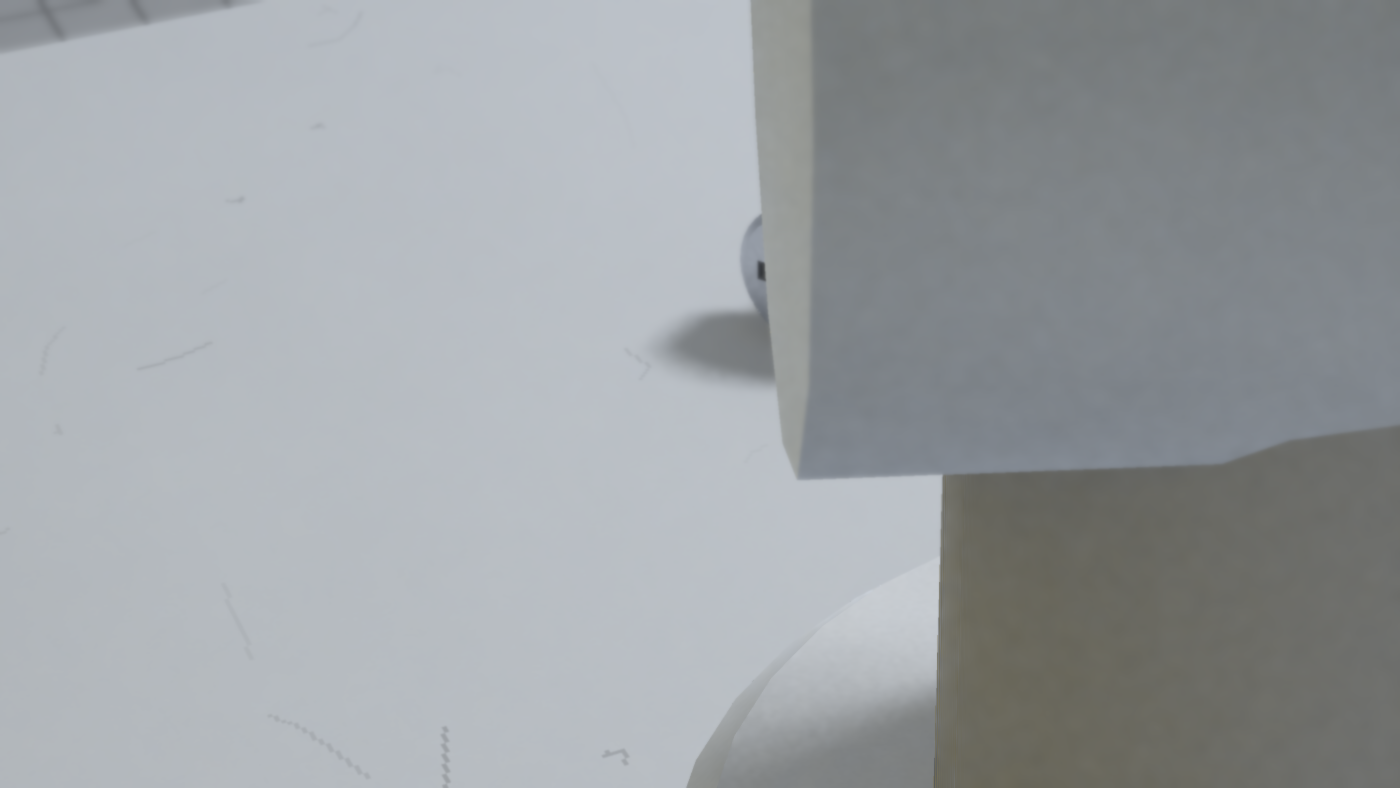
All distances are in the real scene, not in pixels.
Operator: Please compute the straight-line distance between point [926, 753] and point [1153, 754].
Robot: around 56 millimetres
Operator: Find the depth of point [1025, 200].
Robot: around 182 millimetres
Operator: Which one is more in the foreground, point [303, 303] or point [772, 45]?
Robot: point [772, 45]
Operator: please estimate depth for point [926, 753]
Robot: around 283 millimetres
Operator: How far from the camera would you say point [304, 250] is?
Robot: around 437 millimetres
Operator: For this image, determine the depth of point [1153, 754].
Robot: around 229 millimetres
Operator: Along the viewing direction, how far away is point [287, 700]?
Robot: around 348 millimetres
